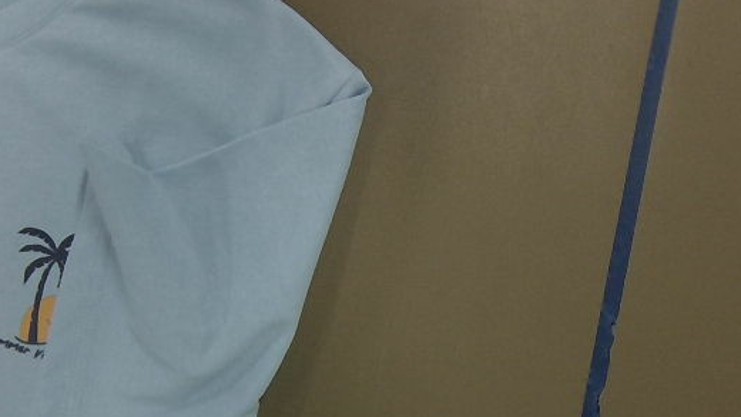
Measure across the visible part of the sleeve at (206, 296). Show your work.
Actual size ≈ 12.2 cm
Edge pixels: (66, 266), (299, 316)
Size in pixels = √((299 - 66)² + (316 - 266)²) = 238 px
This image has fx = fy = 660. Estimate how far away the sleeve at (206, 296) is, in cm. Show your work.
Depth = focal length × actual size / size in pixels = 660 × 12.2 / 238 = 33.8 cm
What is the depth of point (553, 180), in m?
0.354
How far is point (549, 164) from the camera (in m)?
0.354
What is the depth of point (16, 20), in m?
0.339
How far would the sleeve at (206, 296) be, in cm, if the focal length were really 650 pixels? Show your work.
Depth = focal length × actual size / size in pixels = 650 × 12.2 / 238 = 33.3 cm
